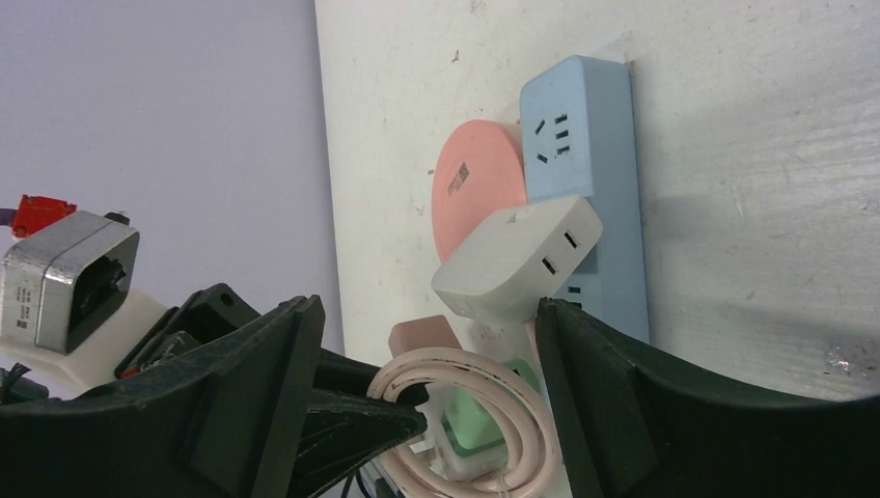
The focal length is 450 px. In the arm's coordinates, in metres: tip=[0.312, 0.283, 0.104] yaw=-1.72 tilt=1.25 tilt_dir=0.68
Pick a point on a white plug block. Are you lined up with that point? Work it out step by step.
White plug block: at (515, 259)
Going straight down, the gripper lands at: (478, 296)
Gap right in the picture: about 0.003 m
Gap up in the picture: about 0.013 m
Picture right, in the arm's axes = (cos(yaw), sin(yaw)) = (cos(-1.72), sin(-1.72)) = (-0.149, -0.989)
Picture up, in the arm's axes = (-sin(yaw), cos(yaw)) = (0.989, -0.149)
Move = gap right * picture right + gap up * picture up = 0.003 * (-0.149, -0.989) + 0.013 * (0.989, -0.149) = (0.012, -0.005) m
New position = tip + move = (0.312, 0.283) + (0.012, -0.005) = (0.324, 0.278) m
Length of the move = sqrt(0.012^2 + (-0.005)^2) = 0.013 m
Lined up (within 0.02 m)? 0.013 < 0.02, so yes
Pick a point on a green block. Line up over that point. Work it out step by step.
Green block: at (468, 422)
Going straight down, the gripper lands at: (478, 296)
Gap right in the picture: about -0.037 m
Gap up in the picture: about -0.072 m
Picture right, in the arm's axes = (cos(yaw), sin(yaw)) = (cos(-1.72), sin(-1.72)) = (-0.149, -0.989)
Picture up, in the arm's axes = (-sin(yaw), cos(yaw)) = (0.989, -0.149)
Move = gap right * picture right + gap up * picture up = -0.037 * (-0.149, -0.989) + (-0.072) * (0.989, -0.149) = (-0.066, 0.047) m
New position = tip + move = (0.312, 0.283) + (-0.066, 0.047) = (0.246, 0.330) m
Length of the move = sqrt((-0.066)^2 + 0.047^2) = 0.081 m
Lined up before moving (within 0.02 m)? 0.081 >= 0.02, so no
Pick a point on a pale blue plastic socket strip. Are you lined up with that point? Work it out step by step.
Pale blue plastic socket strip: at (576, 101)
Going straight down, the gripper lands at: (478, 296)
Gap right in the picture: about -0.006 m, ignoring height (the point only appears right of the landing spot because of the viewpoint)
Gap up in the picture: about 0.070 m
Picture right, in the arm's axes = (cos(yaw), sin(yaw)) = (cos(-1.72), sin(-1.72)) = (-0.149, -0.989)
Picture up, in the arm's axes = (-sin(yaw), cos(yaw)) = (0.989, -0.149)
Move = gap right * picture right + gap up * picture up = -0.006 * (-0.149, -0.989) + 0.070 * (0.989, -0.149) = (0.070, -0.004) m
New position = tip + move = (0.312, 0.283) + (0.070, -0.004) = (0.382, 0.279) m
Length of the move = sqrt(0.070^2 + (-0.004)^2) = 0.070 m
Lined up (within 0.02 m)? 0.070 >= 0.02, so no
